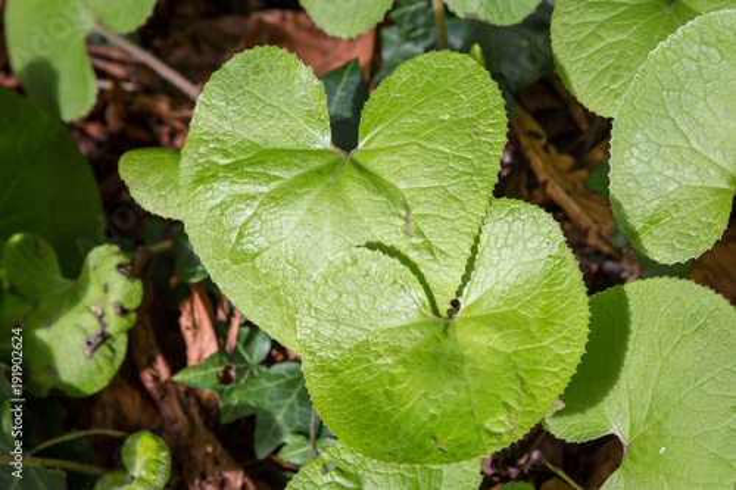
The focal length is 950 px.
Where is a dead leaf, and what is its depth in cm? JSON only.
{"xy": [565, 184], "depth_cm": 35.9}
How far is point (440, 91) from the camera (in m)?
0.282
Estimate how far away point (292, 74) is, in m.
0.294
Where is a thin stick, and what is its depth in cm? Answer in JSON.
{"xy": [150, 62], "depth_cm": 38.9}
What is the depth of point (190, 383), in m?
0.339
